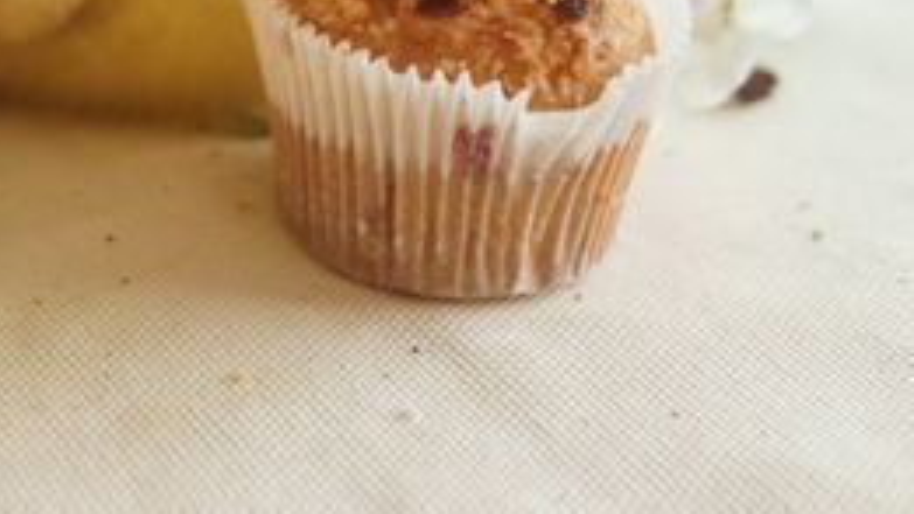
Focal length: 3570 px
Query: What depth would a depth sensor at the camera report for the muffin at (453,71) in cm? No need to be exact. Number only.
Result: 53
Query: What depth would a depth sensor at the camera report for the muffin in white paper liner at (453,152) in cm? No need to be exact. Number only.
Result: 54
